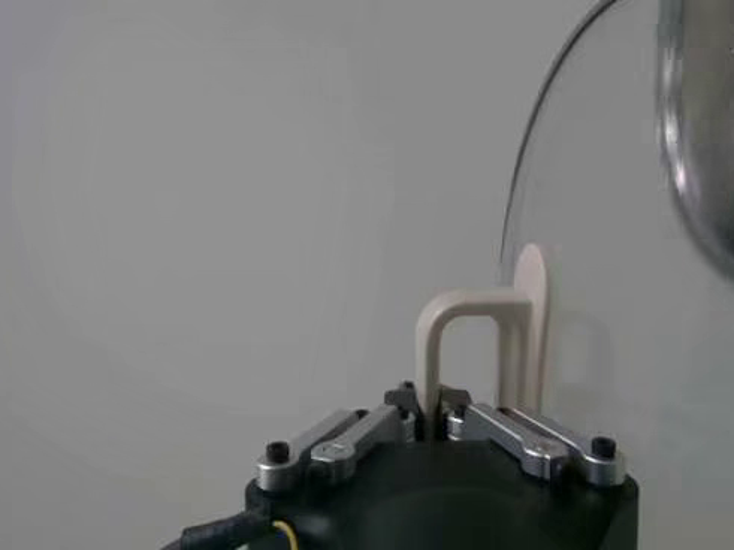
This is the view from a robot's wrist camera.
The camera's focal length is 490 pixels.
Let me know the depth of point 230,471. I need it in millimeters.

The range from the camera to point 230,471 is 629mm.

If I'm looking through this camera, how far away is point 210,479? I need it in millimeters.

In camera coordinates, point 210,479 has a depth of 636mm.

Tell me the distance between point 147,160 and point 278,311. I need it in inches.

As the crow flies, point 147,160 to point 278,311 is 9.6in.

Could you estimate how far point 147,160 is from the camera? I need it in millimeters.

In this image, the depth of point 147,160 is roughly 612mm.

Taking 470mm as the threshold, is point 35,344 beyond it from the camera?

yes

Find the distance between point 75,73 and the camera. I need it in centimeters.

Point 75,73 has a depth from the camera of 62.0cm.

